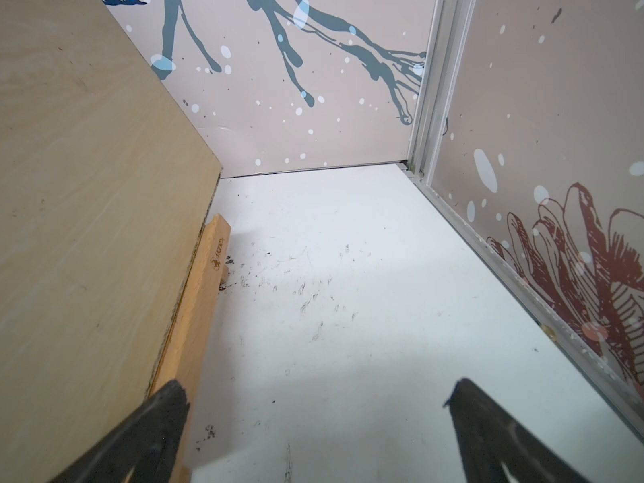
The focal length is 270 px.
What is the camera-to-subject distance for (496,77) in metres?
0.33

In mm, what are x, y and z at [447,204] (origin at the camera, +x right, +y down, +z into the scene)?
(214, -59, 465)

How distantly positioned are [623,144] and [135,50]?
0.42 m

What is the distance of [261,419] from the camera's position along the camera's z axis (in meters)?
0.18

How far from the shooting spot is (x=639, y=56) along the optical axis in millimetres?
195

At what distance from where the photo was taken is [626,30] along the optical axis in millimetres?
200

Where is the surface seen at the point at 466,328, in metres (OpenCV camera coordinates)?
(0.122, 0.068, 0.231)

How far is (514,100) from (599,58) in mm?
88

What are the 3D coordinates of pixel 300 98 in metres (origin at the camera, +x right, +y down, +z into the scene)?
(-0.034, -0.212, 0.428)

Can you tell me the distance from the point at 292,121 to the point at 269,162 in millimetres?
76

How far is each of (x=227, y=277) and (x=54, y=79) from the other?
0.18m

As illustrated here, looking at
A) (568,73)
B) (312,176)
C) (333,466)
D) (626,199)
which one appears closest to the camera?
(333,466)

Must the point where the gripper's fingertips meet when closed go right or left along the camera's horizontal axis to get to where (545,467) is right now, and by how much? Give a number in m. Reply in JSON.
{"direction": "right", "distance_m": 0.050}

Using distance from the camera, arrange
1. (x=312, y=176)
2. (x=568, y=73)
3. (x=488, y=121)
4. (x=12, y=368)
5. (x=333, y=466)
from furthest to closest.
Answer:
(x=312, y=176)
(x=488, y=121)
(x=568, y=73)
(x=333, y=466)
(x=12, y=368)

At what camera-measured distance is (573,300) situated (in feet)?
0.90

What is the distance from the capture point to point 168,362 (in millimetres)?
153

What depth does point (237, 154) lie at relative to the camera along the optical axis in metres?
0.46

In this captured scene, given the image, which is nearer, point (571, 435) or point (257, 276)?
point (571, 435)

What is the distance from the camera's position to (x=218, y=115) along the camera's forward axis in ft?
1.38

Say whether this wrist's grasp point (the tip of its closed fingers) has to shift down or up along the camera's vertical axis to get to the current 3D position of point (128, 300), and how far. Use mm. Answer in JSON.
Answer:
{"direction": "up", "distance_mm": 19}

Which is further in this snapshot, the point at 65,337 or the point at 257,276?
the point at 257,276

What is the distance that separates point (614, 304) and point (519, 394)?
13.4cm

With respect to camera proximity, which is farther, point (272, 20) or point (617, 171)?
point (272, 20)

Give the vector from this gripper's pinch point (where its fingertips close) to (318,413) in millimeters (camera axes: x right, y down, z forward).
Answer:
(-2, 58, 87)

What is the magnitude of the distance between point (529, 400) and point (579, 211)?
171mm

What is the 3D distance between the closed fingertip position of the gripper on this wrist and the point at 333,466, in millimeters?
101

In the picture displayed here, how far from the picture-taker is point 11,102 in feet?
0.43
